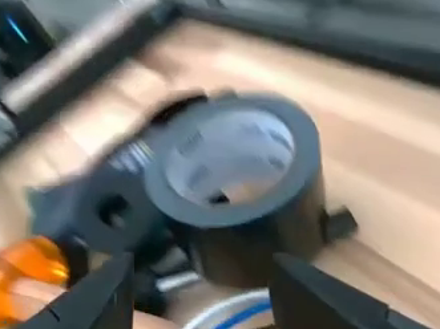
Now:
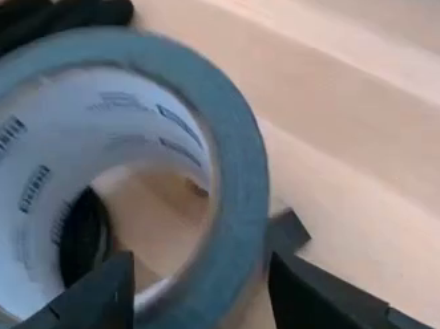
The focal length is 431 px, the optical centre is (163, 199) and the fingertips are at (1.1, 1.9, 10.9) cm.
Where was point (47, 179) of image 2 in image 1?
[204, 174]
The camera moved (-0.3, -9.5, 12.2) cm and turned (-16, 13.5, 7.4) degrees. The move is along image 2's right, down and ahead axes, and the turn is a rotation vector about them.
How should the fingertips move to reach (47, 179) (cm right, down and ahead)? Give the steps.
In image 1: (204, 174)
Lens distortion: small
Without the rotation = (204, 174) rotated by (16, -13.5, -7.4) degrees = (89, 48)
Disparity in y = 48 - 179 = -131 px
Pixels from centre = 48 - 199 = -151 px
Depth = (focal length * move down - pixels from centre * move ahead) / disparity = (431 * (-9.5) - (-151) * 12.2) / (-131) = (-4094.5 - (-1842.2)) / (-131) = -2252.3 / (-131) = 17.2 cm
Right of the camera = (x - centre x) * depth / focal length = (47 - 163) * 17.2 / 431 = -4.6 cm
Down from the camera = (y - centre y) * depth / focal length = (179 - 199) * 17.2 / 431 = -0.8 cm
From the fingertips = (right, down, depth) - fingertips = (-4.6, -0.8, 17.2) - (1.1, 1.9, 10.9) = (-5.7, -2.7, 6.3) cm
Between the fingers? no
